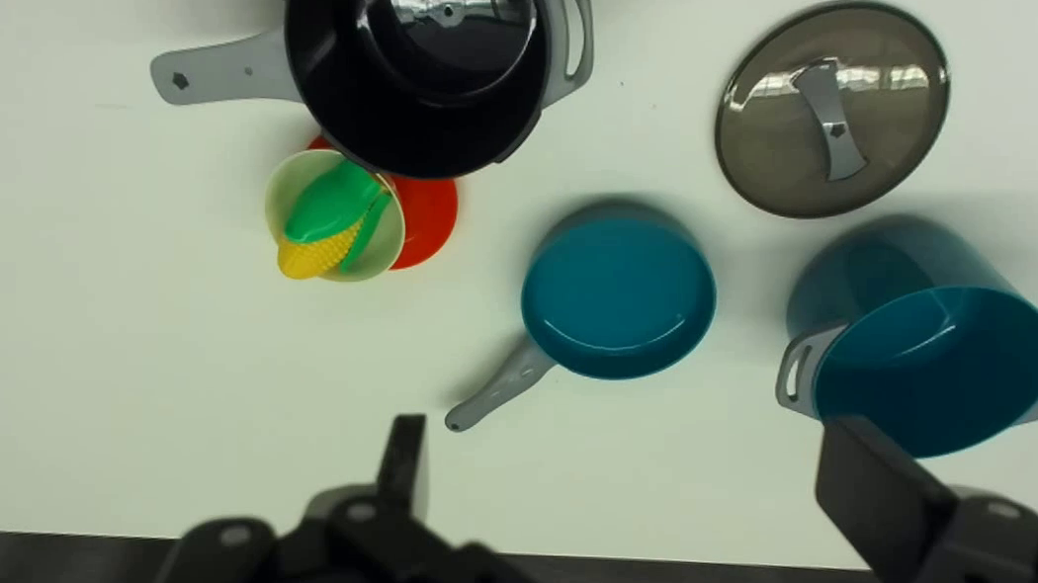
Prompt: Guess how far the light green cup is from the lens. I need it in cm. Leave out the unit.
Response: 39.7

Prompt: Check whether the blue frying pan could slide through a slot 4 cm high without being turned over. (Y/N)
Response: Y

